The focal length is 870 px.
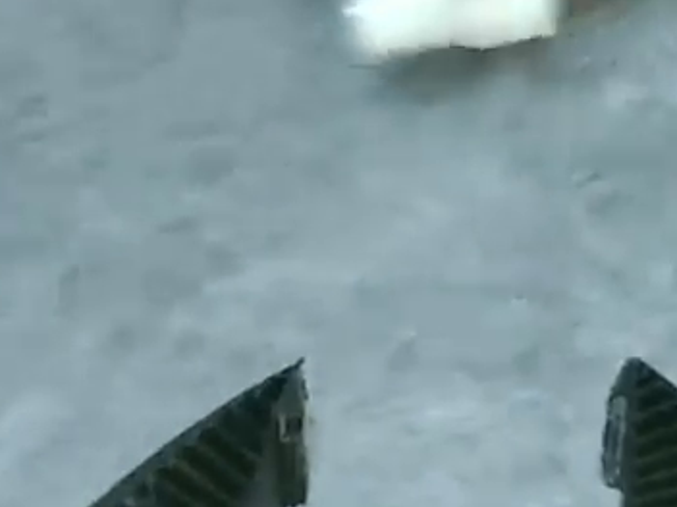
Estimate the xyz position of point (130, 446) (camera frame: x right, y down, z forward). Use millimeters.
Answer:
(-53, 49, 222)

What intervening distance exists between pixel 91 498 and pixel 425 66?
137 mm

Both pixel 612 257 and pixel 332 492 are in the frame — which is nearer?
pixel 612 257

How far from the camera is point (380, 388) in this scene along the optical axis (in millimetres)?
209

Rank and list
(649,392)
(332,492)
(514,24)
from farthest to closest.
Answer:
(332,492) > (514,24) > (649,392)

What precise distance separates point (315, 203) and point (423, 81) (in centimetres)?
3.7

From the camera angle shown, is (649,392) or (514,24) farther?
(514,24)

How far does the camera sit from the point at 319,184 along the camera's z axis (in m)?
0.202

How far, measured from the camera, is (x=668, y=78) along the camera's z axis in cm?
18.6

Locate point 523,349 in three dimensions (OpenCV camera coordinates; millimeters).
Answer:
(43, 23, 203)

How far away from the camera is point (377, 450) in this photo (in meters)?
0.212

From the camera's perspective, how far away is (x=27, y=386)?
0.222m

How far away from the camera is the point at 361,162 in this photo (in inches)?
7.87

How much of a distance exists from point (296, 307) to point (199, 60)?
0.062 m

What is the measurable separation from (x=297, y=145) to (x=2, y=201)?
74 millimetres

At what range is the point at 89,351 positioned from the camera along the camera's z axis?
21.8 cm

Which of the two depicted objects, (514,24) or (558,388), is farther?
(558,388)

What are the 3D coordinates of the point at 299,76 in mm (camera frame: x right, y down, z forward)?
(-9, -40, 198)

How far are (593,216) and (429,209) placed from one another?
0.120ft

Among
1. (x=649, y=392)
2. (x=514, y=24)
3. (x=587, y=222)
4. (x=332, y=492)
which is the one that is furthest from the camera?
(x=332, y=492)

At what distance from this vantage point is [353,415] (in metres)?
0.211

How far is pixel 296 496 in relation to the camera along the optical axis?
123mm

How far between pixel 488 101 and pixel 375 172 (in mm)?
30
